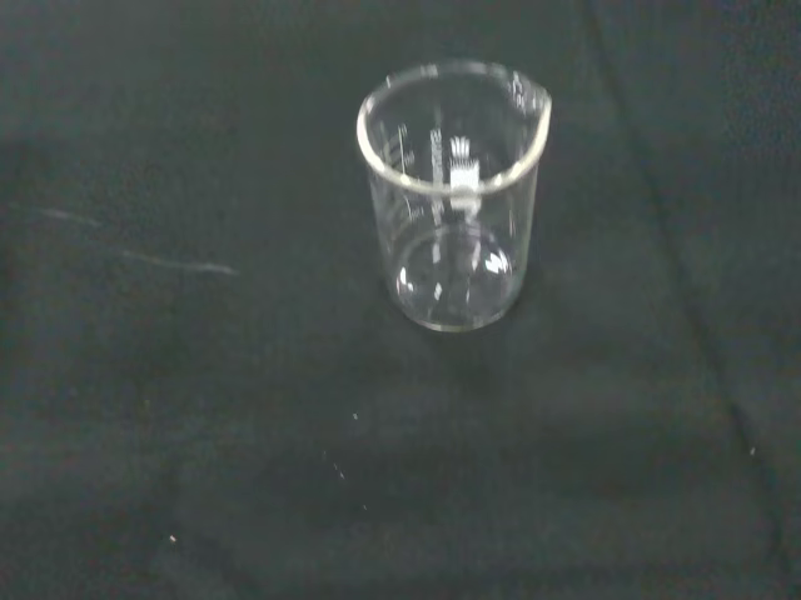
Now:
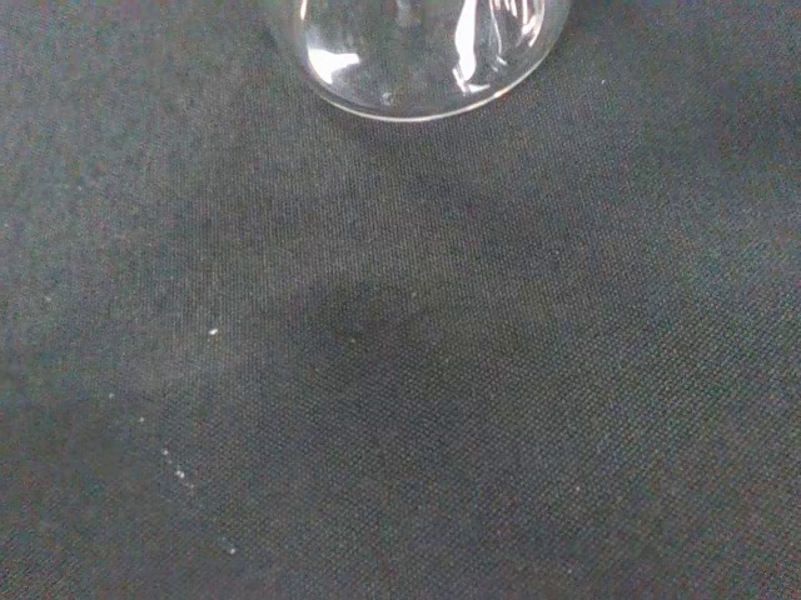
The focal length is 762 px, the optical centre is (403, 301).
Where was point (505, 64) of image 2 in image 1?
[495, 305]
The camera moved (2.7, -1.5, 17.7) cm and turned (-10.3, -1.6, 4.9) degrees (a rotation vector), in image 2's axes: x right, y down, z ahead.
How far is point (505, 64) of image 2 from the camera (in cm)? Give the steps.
Match in image 1: (495, 305)
Lens distortion: small
Without the rotation = (495, 305) rotated by (10.3, 1.6, -4.9) degrees = (512, 158)
Parallax in y = 158 - 64 = 94 px
Pixels from centre = 158 - 301 = -143 px
Depth = (focal length * move down - pixels from centre * move ahead) / parallax = (762 * (-1.5) - (-143) * 17.7) / 94 = (-1143 - (-2531.1)) / 94 = 1388.1 / 94 = 14.8 cm
